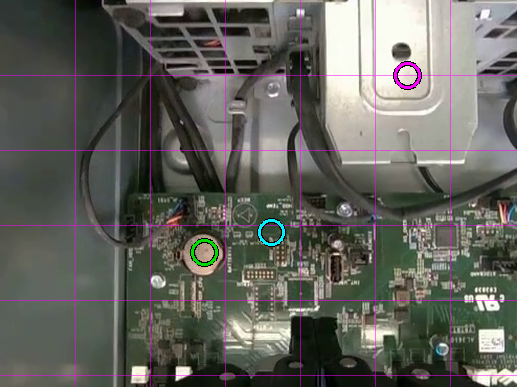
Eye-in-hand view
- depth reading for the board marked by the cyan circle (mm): 210
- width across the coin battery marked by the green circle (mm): 21
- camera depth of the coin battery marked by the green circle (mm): 204
